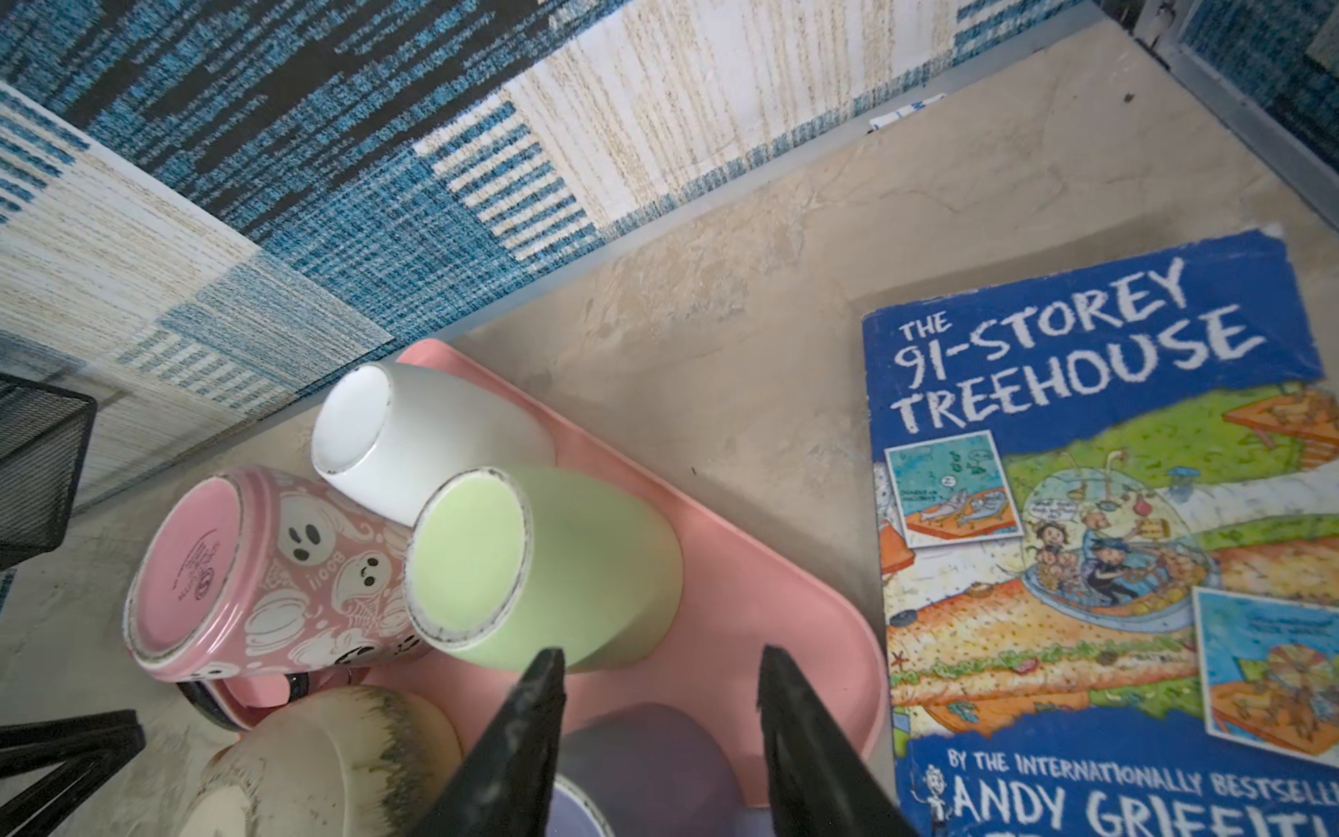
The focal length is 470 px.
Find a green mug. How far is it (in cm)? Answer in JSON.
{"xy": [541, 562], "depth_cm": 15.2}
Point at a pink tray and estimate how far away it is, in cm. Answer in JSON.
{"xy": [755, 602], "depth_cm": 22.0}
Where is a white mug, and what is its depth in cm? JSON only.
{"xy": [411, 425], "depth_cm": 21.0}
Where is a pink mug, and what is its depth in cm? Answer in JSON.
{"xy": [267, 588], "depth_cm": 19.2}
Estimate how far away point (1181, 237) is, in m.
0.20
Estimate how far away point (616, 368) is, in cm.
30.1
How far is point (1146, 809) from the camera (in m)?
0.13
